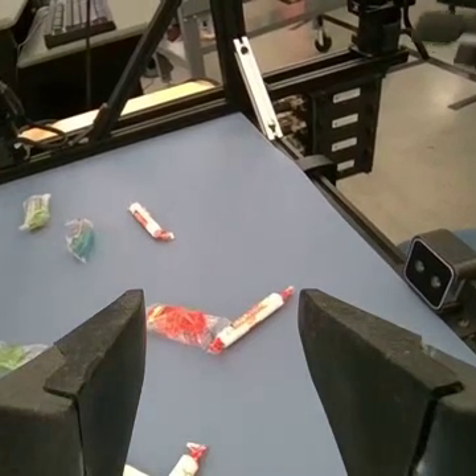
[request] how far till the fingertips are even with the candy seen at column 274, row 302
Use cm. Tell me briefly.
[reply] Around 21.6 cm to go.
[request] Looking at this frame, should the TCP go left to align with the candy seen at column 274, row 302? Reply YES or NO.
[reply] NO.
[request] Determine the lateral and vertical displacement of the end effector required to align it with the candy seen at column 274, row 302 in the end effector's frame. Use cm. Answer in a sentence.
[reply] Move the gripper 6.5 cm to the right and 10.9 cm down.
